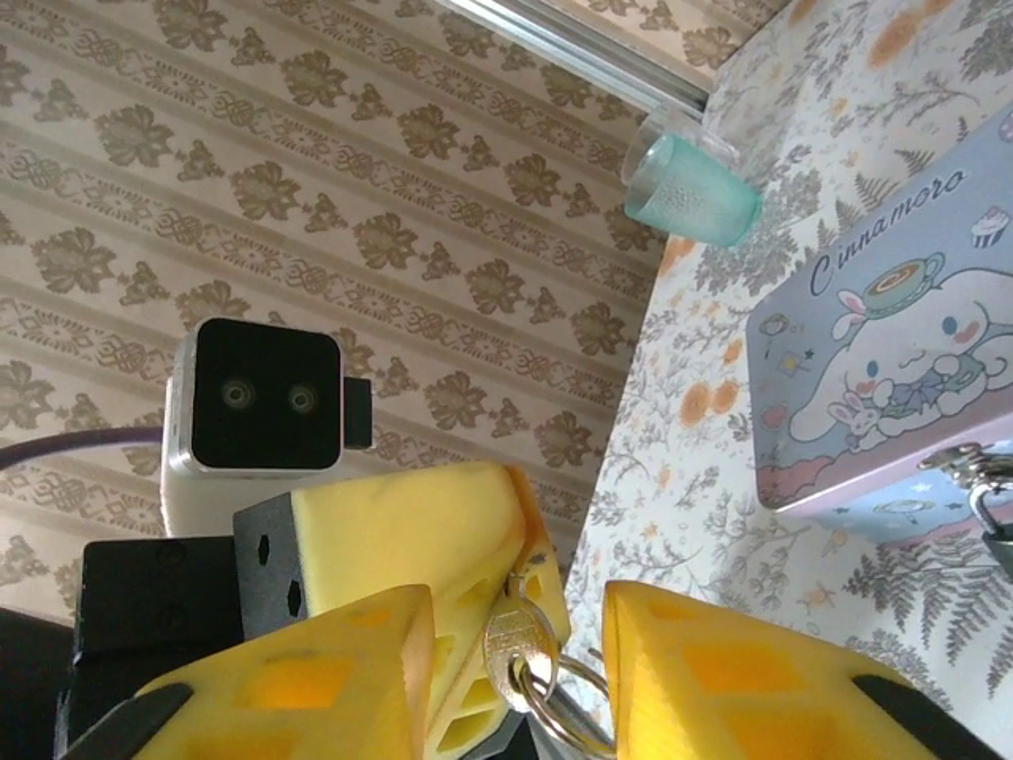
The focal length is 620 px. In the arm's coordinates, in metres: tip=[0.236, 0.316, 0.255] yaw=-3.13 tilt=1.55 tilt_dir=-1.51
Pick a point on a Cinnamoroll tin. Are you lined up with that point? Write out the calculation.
Cinnamoroll tin: at (888, 380)
Where the gripper would land if it went straight down: (519, 615)
Gap right in the image: about 0.025 m
Gap up in the image: about 0.154 m
Image right, in the arm's axes = (cos(yaw), sin(yaw)) = (cos(-3.13), sin(-3.13)) = (-1.000, -0.012)
Image up, in the arm's axes = (-sin(yaw), cos(yaw)) = (0.012, -1.000)
Move = gap right * image right + gap up * image up = 0.025 * (-1.000, -0.012) + 0.154 * (0.012, -1.000) = (-0.023, -0.154) m
Goal = tip + move = (0.236, 0.316) + (-0.023, -0.154) = (0.213, 0.162) m
Length of the move = sqrt((-0.023)^2 + (-0.154)^2) = 0.156 m
Lined up (within 0.02 m)? 0.156 >= 0.02, so no
